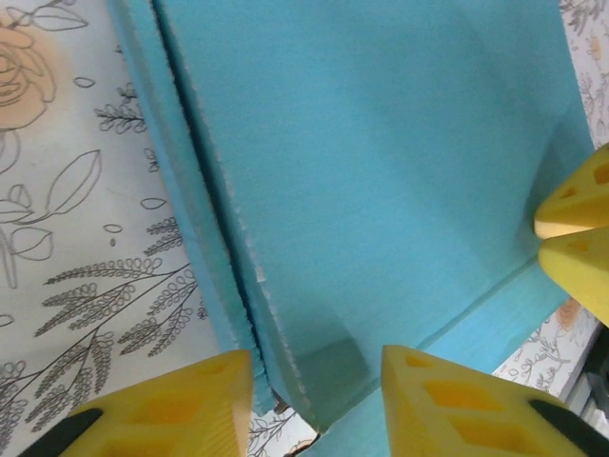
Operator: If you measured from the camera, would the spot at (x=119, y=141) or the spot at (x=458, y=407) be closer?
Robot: the spot at (x=458, y=407)
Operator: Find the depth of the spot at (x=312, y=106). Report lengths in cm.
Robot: about 9.6 centimetres
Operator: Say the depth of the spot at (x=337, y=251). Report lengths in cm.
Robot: about 9.6 centimetres
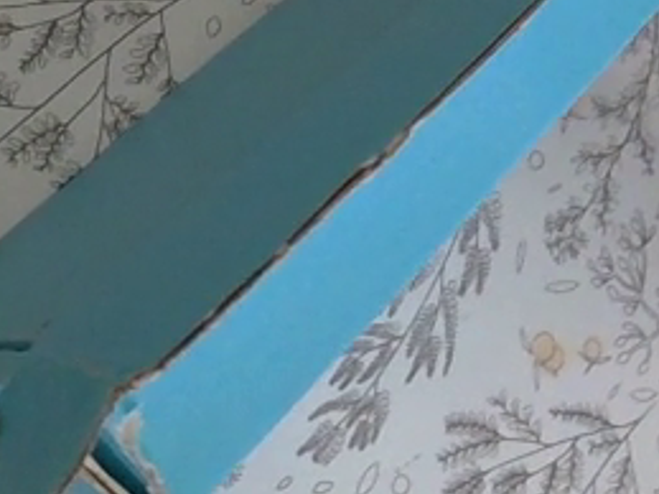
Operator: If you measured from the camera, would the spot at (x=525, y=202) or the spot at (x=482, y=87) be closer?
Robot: the spot at (x=482, y=87)
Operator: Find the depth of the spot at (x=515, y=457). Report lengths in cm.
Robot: about 31.5 centimetres
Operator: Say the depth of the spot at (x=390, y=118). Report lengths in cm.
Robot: about 13.3 centimetres
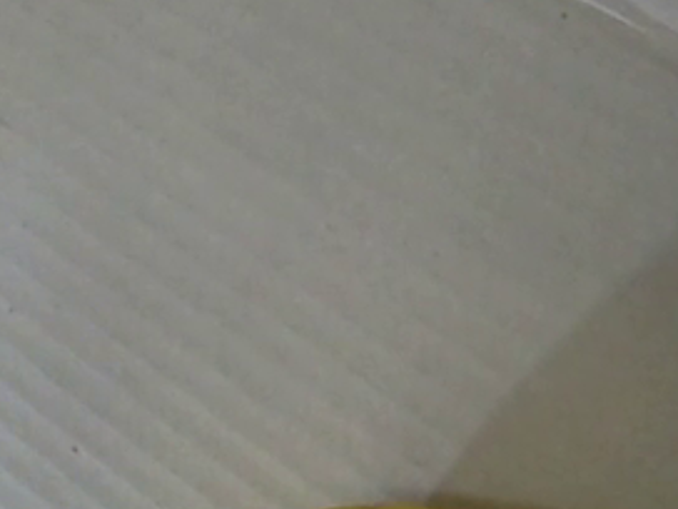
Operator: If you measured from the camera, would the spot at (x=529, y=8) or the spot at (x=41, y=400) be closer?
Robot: the spot at (x=529, y=8)
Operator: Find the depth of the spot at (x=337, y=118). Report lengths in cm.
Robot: about 9.7 centimetres
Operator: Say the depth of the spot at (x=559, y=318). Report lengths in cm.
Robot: about 9.2 centimetres
